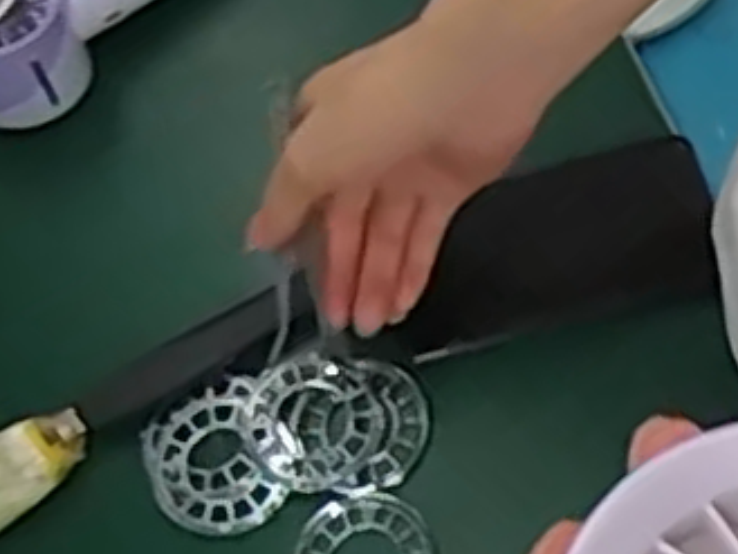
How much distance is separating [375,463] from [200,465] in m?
0.075

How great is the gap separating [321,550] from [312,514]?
0.052 feet

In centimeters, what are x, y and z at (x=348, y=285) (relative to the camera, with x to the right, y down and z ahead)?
(-0.7, 0.4, 56.3)

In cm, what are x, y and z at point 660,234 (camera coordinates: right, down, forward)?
(13.6, -2.0, 62.3)

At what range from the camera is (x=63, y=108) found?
0.694 meters

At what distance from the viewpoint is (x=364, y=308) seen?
555 mm

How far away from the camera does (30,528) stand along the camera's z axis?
2.018 feet

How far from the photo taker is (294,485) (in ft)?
1.974

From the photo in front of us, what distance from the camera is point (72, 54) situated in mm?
672

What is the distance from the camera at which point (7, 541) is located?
2.012 feet

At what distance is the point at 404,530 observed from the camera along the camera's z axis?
0.586 meters

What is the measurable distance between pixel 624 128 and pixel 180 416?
0.237m

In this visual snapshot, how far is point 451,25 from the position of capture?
46.7 cm

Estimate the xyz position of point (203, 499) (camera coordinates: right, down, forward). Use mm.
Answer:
(-68, 94, 605)

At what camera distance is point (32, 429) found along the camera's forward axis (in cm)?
61.0

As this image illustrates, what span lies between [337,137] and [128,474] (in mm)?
206
